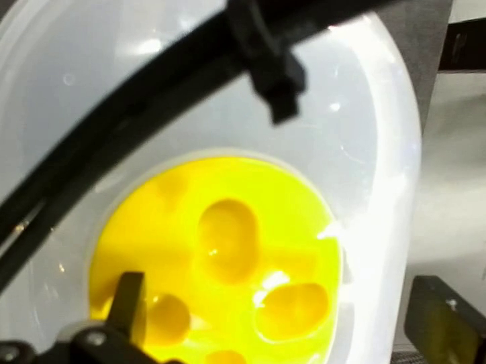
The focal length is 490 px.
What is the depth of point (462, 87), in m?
1.210
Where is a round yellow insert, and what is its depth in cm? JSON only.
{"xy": [221, 301], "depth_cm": 17.2}
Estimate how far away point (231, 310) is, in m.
0.173
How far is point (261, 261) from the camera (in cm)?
17.3
